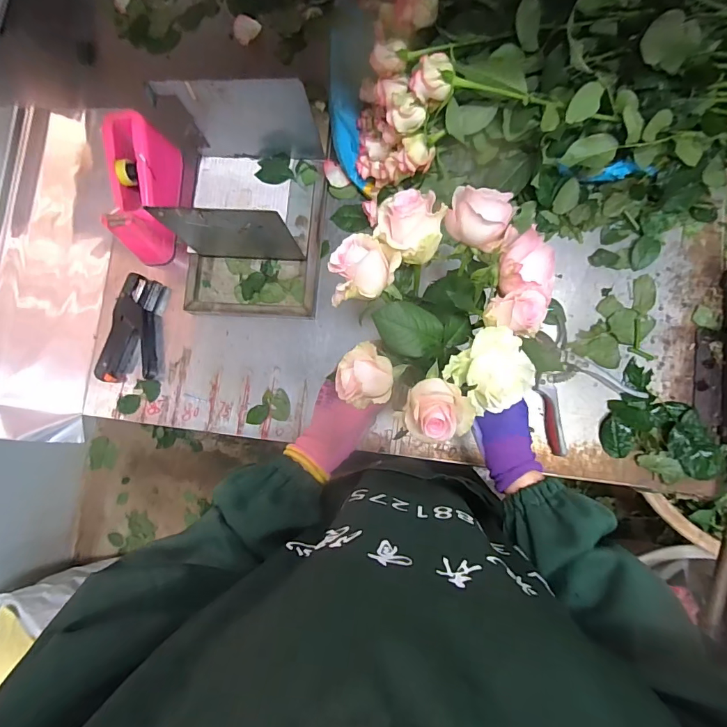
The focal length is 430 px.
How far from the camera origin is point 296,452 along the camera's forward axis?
451mm

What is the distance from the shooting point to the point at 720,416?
59.8cm

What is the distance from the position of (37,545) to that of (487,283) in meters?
1.517

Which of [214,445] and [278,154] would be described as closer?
[278,154]

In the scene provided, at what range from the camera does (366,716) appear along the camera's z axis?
17.5 cm

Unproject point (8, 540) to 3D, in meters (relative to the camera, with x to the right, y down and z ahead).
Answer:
(-0.990, 0.495, 1.198)

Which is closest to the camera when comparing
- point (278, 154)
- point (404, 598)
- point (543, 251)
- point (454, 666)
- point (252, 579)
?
point (454, 666)

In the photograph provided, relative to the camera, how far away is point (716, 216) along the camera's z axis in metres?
0.643

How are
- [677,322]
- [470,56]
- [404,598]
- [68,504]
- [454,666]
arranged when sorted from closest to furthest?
[454,666] → [404,598] → [470,56] → [677,322] → [68,504]

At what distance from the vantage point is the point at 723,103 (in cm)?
62.9

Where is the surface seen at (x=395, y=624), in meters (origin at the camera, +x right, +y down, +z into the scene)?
(0.016, 0.130, 0.213)

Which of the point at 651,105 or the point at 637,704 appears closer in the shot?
the point at 637,704

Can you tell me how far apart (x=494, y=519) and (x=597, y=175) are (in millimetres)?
518

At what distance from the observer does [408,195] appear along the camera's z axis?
1.296 ft

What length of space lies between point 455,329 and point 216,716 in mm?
355

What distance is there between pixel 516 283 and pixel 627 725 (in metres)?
0.320

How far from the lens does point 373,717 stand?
0.174m

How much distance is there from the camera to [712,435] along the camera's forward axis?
59.4 centimetres

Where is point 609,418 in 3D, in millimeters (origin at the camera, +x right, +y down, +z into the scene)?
(353, 79, 615)

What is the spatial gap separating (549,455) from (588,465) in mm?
56

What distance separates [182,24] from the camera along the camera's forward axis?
2.589 ft

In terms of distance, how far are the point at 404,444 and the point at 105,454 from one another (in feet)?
4.096

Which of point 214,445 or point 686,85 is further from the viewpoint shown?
point 214,445
